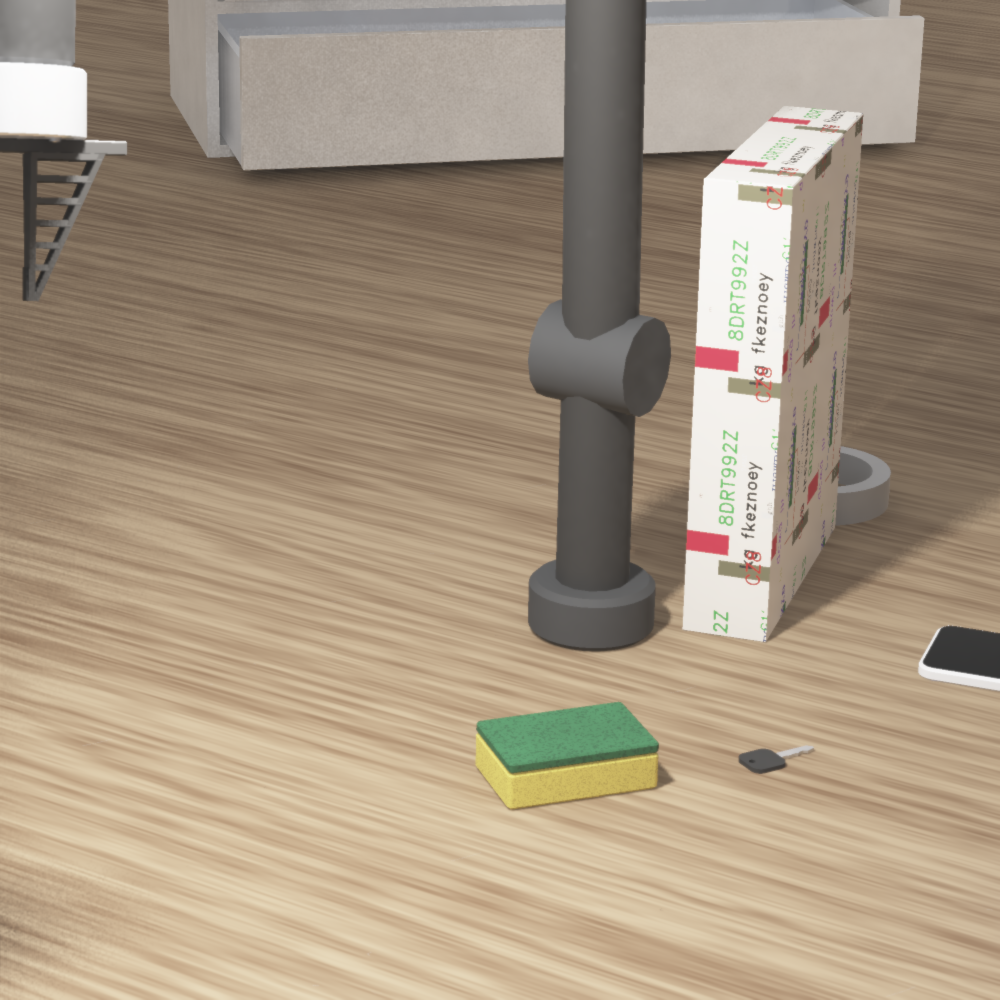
- Does the camera see the spot at pixel (894, 555) at a greater distance than the key seen at (769, 759)? Write 1 for yes and 0 for no.
- 1
- Estimate the camera's range to the spot at pixel (748, 174). [cm] Use a full sentence.
- The distance from the camera to the spot at pixel (748, 174) is 162 centimetres.
- distance from camera to the sponge seen at (566, 755)? [cm] Use a full sentence.
- The sponge seen at (566, 755) appears at a camera distance of 148 centimetres.
- Less than 370 centimetres from the camera: is that where the box seen at (770, 367) is? Write 1 for yes and 0 for no.
- 1
